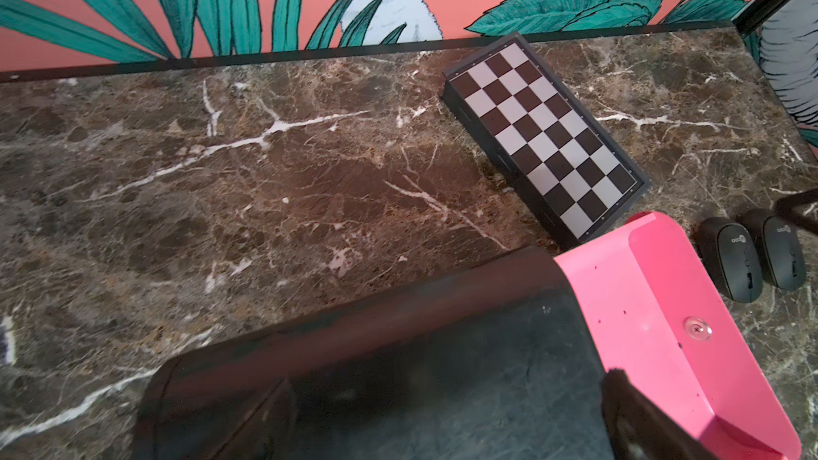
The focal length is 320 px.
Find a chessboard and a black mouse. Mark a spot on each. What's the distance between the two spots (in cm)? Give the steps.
Chessboard: pixel (575, 178), depth ≈ 35.7 cm
Black mouse: pixel (723, 239), depth ≈ 37.6 cm
Offset in the image plane ≈ 19.5 cm
Depth offset = 37.6 - 35.7 = 1.9 cm
Straight-line distance = √(offset in the image plane² + depth offset²) = √(19.5² + 1.9²) = 19.6 cm
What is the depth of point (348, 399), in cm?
12.8
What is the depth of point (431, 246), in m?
0.34
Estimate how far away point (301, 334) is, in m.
0.14
